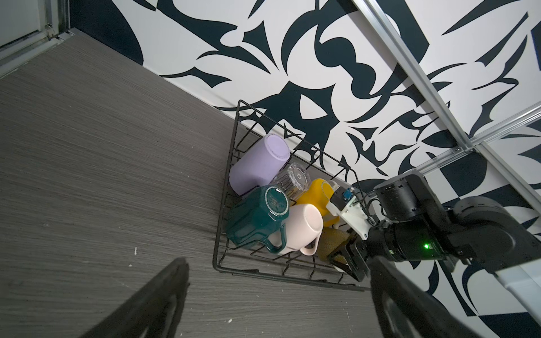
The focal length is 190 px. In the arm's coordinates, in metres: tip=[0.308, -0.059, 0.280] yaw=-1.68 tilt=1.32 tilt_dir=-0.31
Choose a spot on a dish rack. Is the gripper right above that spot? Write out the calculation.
Dish rack: at (296, 268)
Where the gripper would land: (150, 329)
Error right in the picture ~ 0.257 m
Error up in the picture ~ 0.113 m
Picture right, in the arm's axes = (cos(yaw), sin(yaw)) = (cos(-1.68), sin(-1.68)) = (-0.109, -0.994)
Picture up, in the arm's axes = (-sin(yaw), cos(yaw)) = (0.994, -0.109)
Move = error right * picture right + error up * picture up = 0.257 * (-0.109, -0.994) + 0.113 * (0.994, -0.109) = (0.084, -0.268) m
Goal = tip + move = (0.308, -0.059) + (0.084, -0.268) = (0.392, -0.327) m
Length of the move = sqrt(0.084**2 + (-0.268)**2) = 0.281 m
Lined up (within 0.02 m)? 0.281 >= 0.02, so no
